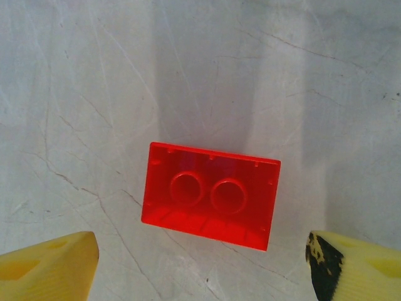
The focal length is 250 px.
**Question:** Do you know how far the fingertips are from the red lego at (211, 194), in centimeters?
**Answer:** 2.0 cm.

